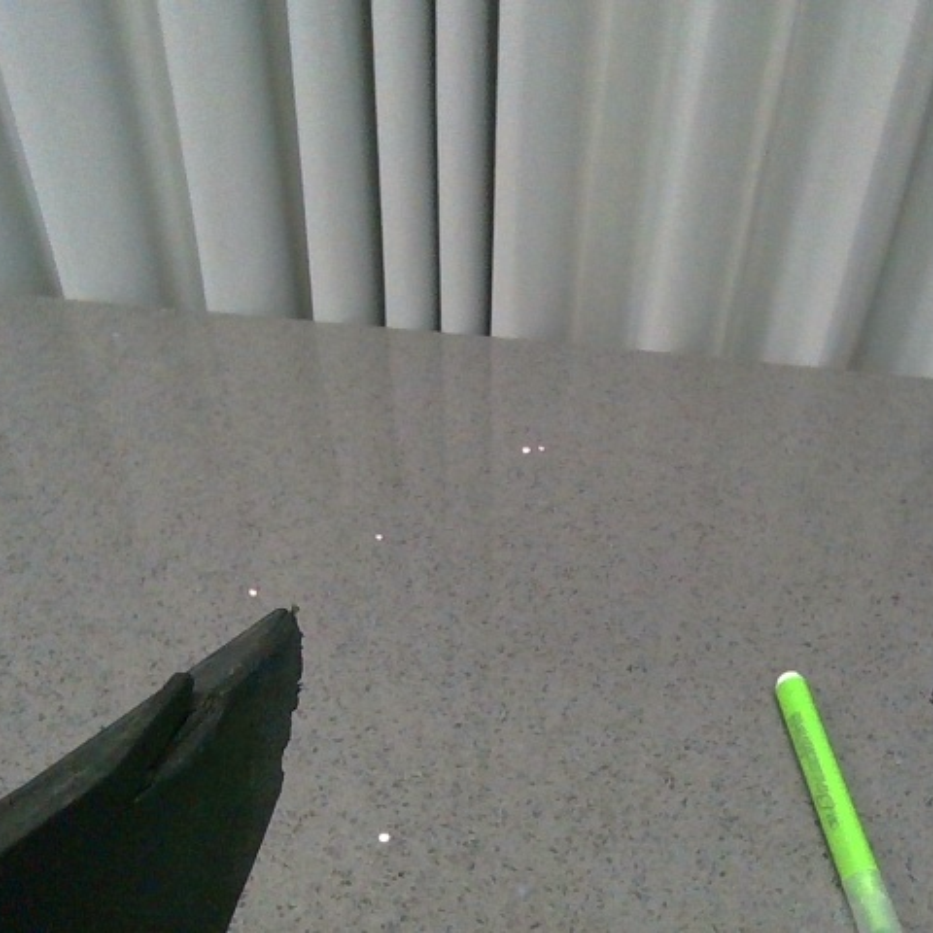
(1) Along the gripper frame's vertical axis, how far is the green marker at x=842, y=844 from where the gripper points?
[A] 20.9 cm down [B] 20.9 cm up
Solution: [A]
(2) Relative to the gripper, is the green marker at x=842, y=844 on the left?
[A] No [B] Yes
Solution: [A]
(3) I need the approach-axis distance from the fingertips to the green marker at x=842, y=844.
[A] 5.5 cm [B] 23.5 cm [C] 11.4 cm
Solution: [C]
